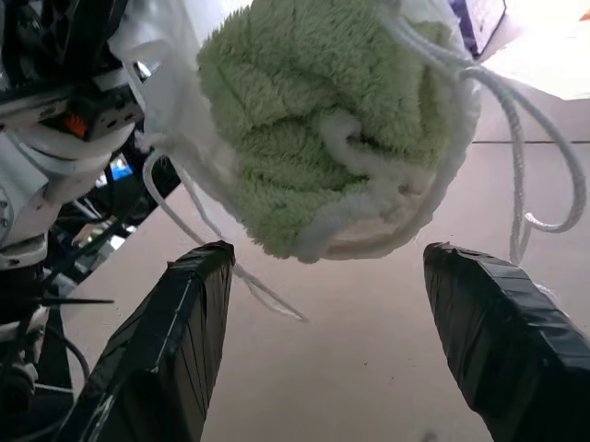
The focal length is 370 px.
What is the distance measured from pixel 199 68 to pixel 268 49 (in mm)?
22

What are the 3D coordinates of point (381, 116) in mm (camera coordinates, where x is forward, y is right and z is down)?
(85, 22, -25)

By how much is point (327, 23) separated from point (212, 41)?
31 mm

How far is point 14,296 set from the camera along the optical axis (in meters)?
0.225

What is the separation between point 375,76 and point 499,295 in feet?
0.177

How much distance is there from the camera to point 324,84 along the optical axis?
0.087 m

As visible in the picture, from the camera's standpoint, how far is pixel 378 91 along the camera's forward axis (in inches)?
3.30

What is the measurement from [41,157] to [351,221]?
6.72 inches

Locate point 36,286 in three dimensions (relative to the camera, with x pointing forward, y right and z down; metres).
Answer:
(0.229, -0.160, 0.043)

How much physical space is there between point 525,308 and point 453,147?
1.83 inches

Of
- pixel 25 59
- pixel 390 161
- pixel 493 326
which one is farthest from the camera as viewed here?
pixel 25 59

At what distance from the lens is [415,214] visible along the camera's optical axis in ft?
0.328

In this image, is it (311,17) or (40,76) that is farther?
(40,76)

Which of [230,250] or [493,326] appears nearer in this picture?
[493,326]

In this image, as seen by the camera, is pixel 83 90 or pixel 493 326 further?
pixel 83 90

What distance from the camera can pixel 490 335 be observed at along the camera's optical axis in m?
0.066

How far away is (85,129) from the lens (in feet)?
0.575

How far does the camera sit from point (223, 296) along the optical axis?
0.091 meters

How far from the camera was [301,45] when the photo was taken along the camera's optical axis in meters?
0.084

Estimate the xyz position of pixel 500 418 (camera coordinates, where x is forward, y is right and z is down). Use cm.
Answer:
(6.5, 3.9, 3.6)

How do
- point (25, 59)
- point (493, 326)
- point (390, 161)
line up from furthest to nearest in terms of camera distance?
1. point (25, 59)
2. point (390, 161)
3. point (493, 326)

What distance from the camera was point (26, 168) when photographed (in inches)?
7.12
